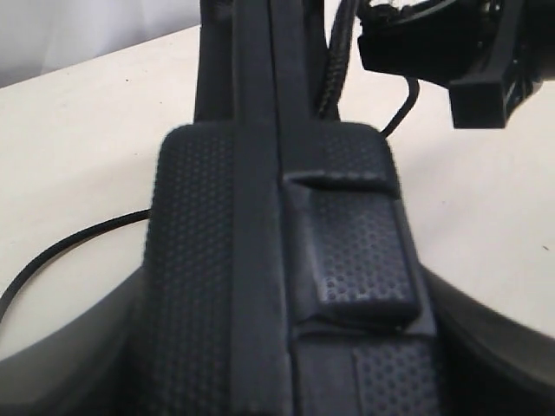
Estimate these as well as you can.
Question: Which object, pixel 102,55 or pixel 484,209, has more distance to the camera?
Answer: When pixel 102,55 and pixel 484,209 are compared by camera distance, the farther is pixel 102,55.

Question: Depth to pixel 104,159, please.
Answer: The picture puts pixel 104,159 at a depth of 0.363 meters.

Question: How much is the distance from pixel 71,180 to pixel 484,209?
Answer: The 3D distance between pixel 71,180 and pixel 484,209 comes to 0.350 meters.

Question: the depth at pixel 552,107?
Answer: The camera sees pixel 552,107 at a depth of 0.478 meters.

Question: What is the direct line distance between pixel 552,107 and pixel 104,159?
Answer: The estimated distance from pixel 104,159 to pixel 552,107 is 0.471 meters.

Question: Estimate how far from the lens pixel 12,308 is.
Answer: Pixel 12,308 sits 0.281 meters from the camera.

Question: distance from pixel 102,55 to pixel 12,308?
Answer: From pixel 102,55 to pixel 12,308 it is 0.265 meters.

